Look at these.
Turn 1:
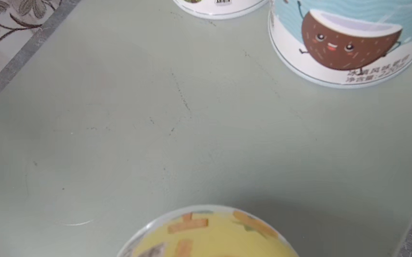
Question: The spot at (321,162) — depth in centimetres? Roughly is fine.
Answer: roughly 14 centimeters

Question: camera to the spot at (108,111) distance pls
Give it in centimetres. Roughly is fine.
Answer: roughly 17 centimeters

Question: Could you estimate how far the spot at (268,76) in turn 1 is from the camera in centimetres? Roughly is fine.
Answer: roughly 16 centimeters

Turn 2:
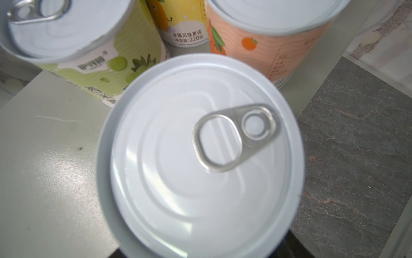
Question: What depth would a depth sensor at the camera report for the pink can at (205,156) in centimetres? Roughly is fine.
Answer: roughly 5 centimeters

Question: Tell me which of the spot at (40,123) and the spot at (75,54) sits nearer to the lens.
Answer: the spot at (75,54)

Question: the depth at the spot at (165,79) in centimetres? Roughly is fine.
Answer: roughly 6 centimeters

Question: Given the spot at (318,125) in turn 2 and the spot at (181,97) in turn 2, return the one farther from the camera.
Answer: the spot at (318,125) in turn 2

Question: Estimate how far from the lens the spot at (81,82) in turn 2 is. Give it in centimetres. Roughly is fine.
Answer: roughly 8 centimeters

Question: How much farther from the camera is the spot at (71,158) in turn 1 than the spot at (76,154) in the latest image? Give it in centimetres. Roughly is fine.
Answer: 5 centimeters

